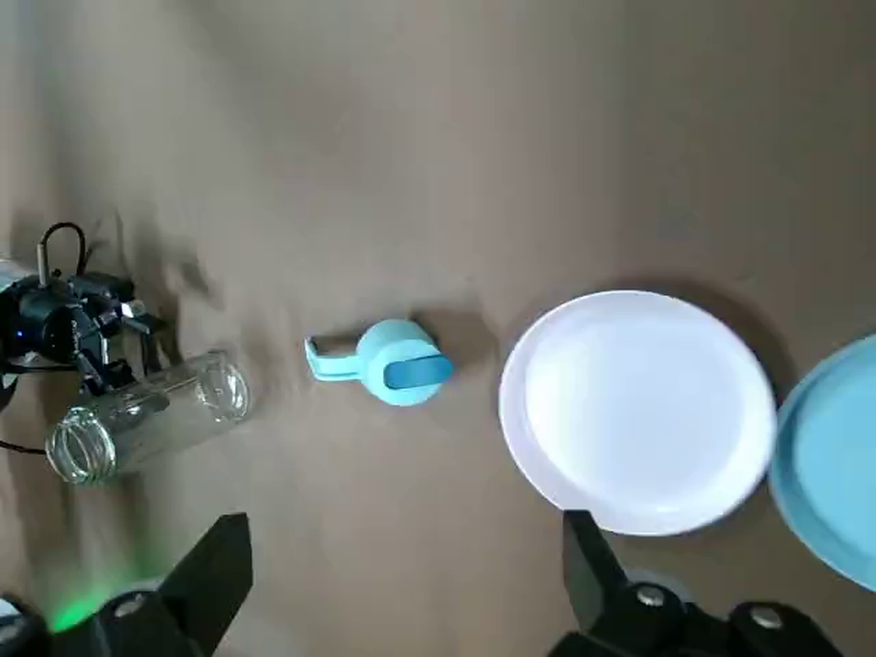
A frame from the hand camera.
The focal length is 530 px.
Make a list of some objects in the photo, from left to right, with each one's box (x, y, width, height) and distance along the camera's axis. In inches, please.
- light blue cup: [304, 319, 149, 88]; 15.4 in
- white plate: [500, 290, 276, 245]; 15.1 in
- blue plate: [769, 335, 107, 256]; 13.6 in

